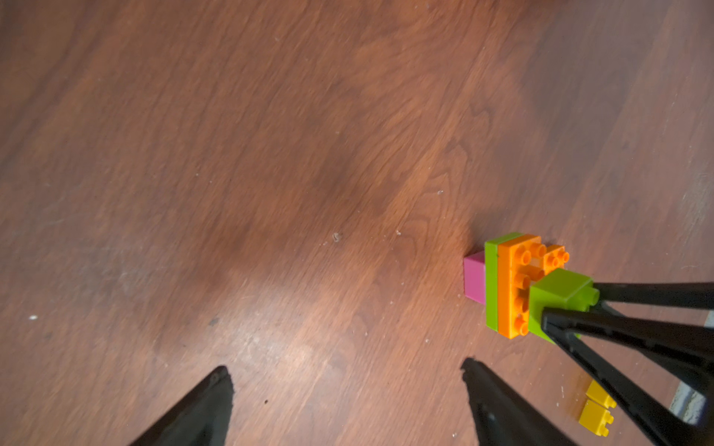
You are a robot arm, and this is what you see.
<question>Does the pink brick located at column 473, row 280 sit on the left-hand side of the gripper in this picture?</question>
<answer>no</answer>
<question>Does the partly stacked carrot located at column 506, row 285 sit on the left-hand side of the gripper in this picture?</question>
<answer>no</answer>
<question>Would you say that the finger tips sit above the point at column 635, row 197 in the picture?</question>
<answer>No.</answer>
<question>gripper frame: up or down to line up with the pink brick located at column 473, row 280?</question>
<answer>It's down.</answer>
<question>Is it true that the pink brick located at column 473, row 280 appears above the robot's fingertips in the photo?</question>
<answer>Yes.</answer>
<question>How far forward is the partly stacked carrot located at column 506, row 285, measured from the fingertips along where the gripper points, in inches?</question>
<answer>Roughly 2.9 inches ahead of the tips.</answer>
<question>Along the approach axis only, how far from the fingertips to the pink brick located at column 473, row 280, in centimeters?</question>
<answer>I'd say 9.5 centimeters.</answer>
